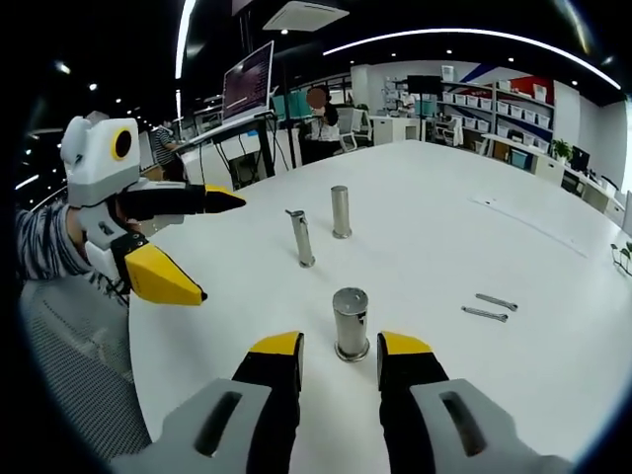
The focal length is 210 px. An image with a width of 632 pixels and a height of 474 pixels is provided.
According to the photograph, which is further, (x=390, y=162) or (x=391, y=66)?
(x=391, y=66)

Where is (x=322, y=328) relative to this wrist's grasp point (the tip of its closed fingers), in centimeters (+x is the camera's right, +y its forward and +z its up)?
(-1.0, 3.8, -1.0)

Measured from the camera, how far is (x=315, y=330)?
0.162 metres

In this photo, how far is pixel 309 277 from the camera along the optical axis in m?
0.213

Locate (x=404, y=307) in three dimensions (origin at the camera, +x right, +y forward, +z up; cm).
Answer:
(6.7, 17.1, -5.9)

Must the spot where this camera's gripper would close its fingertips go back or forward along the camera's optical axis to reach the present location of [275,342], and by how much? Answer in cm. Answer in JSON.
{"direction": "back", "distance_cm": 3.1}

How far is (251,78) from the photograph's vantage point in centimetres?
47.7

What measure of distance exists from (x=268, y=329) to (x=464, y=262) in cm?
22.0

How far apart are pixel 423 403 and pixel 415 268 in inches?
6.99

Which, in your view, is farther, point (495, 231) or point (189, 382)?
point (495, 231)

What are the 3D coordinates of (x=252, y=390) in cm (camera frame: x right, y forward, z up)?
(-2.8, 5.8, -5.4)

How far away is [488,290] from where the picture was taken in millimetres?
166

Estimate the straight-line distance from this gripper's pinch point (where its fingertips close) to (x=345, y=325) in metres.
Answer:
0.022

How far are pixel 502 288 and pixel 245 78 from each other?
0.822m

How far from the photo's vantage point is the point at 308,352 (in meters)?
0.146

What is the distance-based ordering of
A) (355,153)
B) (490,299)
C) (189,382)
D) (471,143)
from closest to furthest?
(189,382) → (490,299) → (355,153) → (471,143)

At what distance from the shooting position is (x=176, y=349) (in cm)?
14.1

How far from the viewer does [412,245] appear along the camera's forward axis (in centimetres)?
24.1

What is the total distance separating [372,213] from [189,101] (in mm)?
5670

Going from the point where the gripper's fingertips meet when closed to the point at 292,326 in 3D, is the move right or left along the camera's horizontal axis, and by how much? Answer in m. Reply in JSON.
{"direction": "left", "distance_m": 0.035}

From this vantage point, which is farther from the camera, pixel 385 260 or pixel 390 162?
pixel 390 162

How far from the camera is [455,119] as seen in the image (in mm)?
3414

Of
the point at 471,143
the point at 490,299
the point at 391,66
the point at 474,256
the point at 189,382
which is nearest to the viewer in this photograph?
the point at 189,382

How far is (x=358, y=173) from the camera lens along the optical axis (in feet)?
1.577

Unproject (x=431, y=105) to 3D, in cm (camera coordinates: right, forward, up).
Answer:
(178.4, 277.4, 239.2)

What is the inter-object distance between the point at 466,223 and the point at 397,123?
3.363 meters

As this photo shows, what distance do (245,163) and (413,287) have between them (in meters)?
2.402
